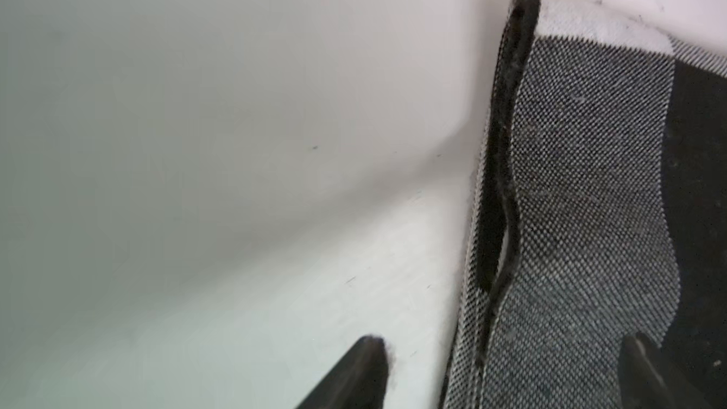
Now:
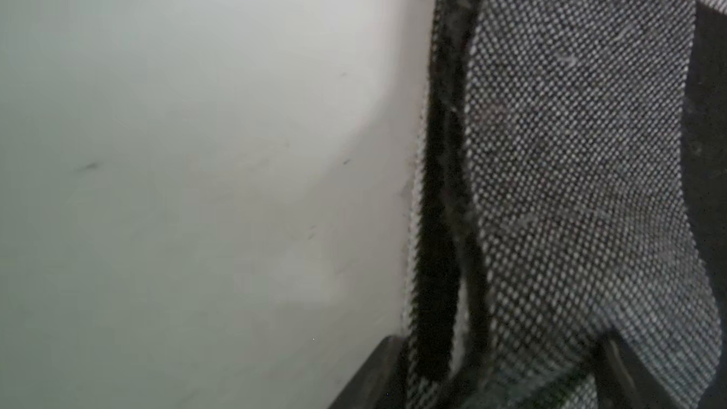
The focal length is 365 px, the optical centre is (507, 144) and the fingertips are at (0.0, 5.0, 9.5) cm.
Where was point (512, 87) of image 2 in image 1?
[542, 115]
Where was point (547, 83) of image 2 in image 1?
[565, 113]
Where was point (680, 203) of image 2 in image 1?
[659, 200]
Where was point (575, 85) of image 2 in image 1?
[584, 115]
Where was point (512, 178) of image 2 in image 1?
[538, 170]
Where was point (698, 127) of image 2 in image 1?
[675, 148]
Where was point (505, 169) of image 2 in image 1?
[533, 164]
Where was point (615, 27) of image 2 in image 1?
[613, 78]
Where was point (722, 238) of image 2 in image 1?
[691, 227]
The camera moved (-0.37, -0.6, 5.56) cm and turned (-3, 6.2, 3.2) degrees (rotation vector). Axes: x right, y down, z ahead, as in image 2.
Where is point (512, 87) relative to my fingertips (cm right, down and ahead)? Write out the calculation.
In image 1: (542, 115)
Lens distortion: small, but non-square pixels can throw off triangulation
Depth ≈ 9.0 cm
Right of the camera = (x - centre x) × depth / focal length = (512 - 507) × 9.0 / 365 = 0.1 cm
Down from the camera = (y - centre y) × depth / focal length = (87 - 144) × 9.0 / 365 = -1.4 cm
From the fingertips = (right, down, depth) - fingertips = (0.1, -1.4, 9.0) - (0.0, 5.0, 9.5) = (0.1, -6.4, -0.5) cm
Between the fingers? no
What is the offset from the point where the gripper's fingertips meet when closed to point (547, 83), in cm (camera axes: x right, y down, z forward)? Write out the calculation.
In image 1: (565, 113)
Lens distortion: small
With the camera's turn undone = (565, 113) rotated by (3, -6.2, -3.2) degrees = (523, 92)
Shift in x = 523 - 547 = -24 px
Pixels from centre = 523 - 507 = 16 px
Depth = (focal length × move right - pixels from centre × move ahead) / shift = (365 × (-0.37) - 16 × 5.56) / (-24) = (-135.05 - 88.96) / (-24) = -224.01 / (-24) = 9.3 cm
Right of the camera = (x - centre x) × depth / focal length = (547 - 507) × 9.3 / 365 = 1.0 cm
Down from the camera = (y - centre y) × depth / focal length = (83 - 144) × 9.3 / 365 = -1.6 cm
From the fingertips = (right, down, depth) - fingertips = (1.0, -1.6, 9.3) - (0.0, 5.0, 9.5) = (1.0, -6.6, -0.2) cm
Between the fingers? no
